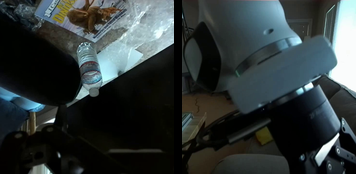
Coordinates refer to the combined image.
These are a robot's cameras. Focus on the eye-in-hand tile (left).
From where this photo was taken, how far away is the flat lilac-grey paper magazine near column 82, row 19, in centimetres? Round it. About 51 centimetres.
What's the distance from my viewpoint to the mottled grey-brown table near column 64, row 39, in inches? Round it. About 23 inches.
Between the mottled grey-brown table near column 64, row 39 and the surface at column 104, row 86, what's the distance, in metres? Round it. About 0.22 metres.
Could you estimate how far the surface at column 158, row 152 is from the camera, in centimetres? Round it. About 10 centimetres.
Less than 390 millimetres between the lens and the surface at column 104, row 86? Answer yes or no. No.
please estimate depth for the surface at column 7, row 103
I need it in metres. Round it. About 0.97 metres.
